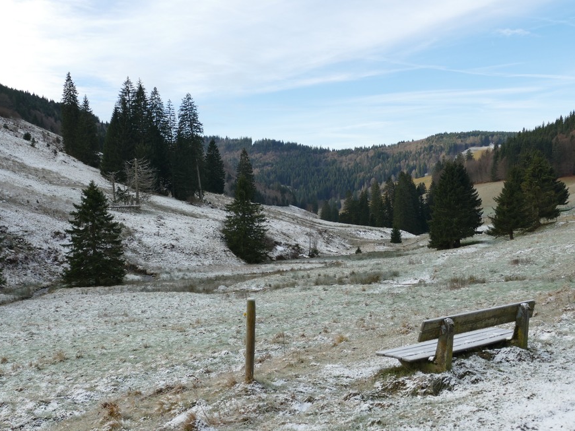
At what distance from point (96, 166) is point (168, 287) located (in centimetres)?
5793

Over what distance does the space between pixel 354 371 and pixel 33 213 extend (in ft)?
140

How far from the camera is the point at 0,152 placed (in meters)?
60.1

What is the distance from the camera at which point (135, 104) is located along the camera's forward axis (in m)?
74.1

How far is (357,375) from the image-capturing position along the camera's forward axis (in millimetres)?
8695

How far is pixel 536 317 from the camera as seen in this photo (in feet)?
37.7

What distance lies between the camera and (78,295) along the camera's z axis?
26468 millimetres

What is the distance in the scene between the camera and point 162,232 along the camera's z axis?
48651 millimetres

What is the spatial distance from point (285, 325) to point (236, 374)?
17.2 feet

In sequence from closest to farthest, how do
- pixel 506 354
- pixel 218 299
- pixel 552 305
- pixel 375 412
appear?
1. pixel 375 412
2. pixel 506 354
3. pixel 552 305
4. pixel 218 299

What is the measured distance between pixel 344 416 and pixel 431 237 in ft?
144

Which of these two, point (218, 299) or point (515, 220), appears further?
point (515, 220)

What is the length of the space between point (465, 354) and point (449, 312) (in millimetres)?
6274

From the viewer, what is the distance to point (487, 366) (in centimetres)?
788

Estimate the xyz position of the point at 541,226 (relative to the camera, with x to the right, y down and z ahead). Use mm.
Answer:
(27719, 1162, 45794)

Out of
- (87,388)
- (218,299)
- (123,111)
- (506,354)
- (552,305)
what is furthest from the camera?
(123,111)

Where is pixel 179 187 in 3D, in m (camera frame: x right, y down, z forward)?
(-17.95, -4.70, 70.56)

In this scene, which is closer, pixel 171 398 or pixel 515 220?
pixel 171 398

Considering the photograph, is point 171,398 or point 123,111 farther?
point 123,111

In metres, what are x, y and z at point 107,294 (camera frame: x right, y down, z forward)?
(-11.17, 4.92, 26.42)

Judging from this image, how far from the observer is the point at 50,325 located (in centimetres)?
1837

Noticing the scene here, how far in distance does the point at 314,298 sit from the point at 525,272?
11.1m

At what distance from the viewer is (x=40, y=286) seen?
32.0 m
